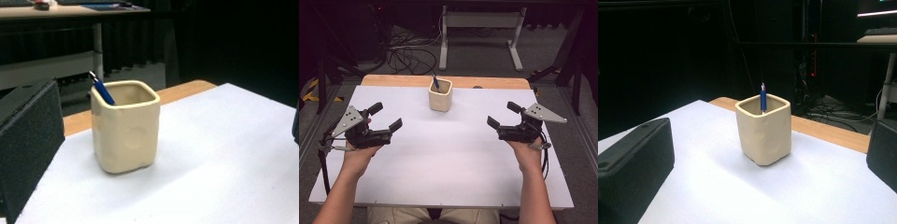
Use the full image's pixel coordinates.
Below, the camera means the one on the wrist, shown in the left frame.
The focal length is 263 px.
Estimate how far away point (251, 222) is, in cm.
30.5
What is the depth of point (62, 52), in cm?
210.0
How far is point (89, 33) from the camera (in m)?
2.211
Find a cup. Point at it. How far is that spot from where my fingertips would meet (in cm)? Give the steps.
Where the fingertips would meet: pixel (182, 104), depth ≈ 11.2 cm
Cup: pixel (125, 125), depth ≈ 32.7 cm
Forward = object depth − fingertip depth = 32.7 − 11.2 = 21.5 cm
Right of the fingertips ≈ -5.1 cm
Down from the fingertips ≈ 3.0 cm
Straight-line distance = √(forward² + right² + down²) = √(21.5² + (-5.1)² + 3.0²) = 22.3 cm
